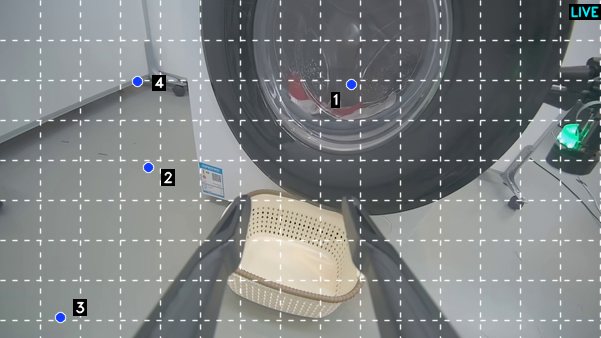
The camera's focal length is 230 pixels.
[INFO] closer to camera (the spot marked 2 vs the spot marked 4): spot marked 2
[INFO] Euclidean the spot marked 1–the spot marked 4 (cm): 117.0
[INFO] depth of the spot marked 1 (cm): 48.3
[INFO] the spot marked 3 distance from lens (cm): 41.1
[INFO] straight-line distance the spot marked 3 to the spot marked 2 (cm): 49.2
